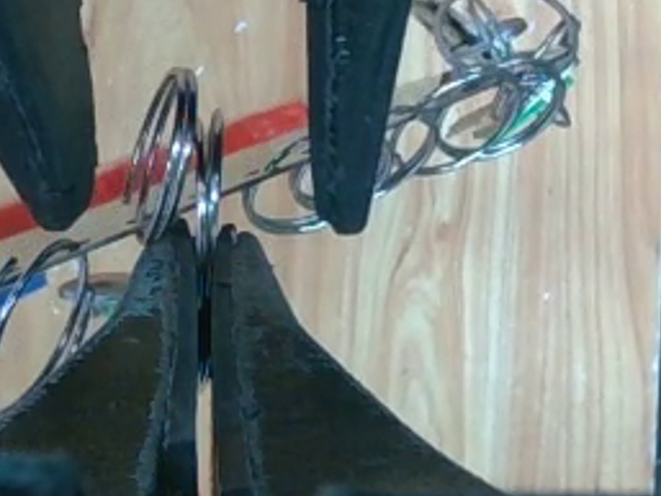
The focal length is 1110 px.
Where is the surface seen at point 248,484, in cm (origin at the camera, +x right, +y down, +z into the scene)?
(-0.5, 1.5, 7.2)

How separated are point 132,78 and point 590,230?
16.6cm

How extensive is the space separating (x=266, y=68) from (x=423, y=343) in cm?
11.0

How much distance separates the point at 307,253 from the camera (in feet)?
1.289

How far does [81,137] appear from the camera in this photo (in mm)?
133

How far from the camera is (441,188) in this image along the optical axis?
1.278ft

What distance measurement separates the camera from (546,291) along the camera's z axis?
0.394 m

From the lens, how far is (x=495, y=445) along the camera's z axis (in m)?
0.400

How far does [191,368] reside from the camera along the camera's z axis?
0.340 ft

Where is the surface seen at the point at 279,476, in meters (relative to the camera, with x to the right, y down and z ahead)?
(-0.004, 0.015, 0.075)

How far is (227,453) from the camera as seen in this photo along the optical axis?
0.082 metres

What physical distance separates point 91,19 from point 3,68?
288mm

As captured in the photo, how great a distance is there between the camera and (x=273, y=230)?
37.7 centimetres

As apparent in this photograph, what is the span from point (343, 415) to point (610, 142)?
31.6cm

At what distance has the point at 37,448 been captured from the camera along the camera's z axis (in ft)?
0.259

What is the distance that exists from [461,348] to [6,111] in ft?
0.976

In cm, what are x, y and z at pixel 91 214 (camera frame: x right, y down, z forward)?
(-8.4, -1.2, 38.5)
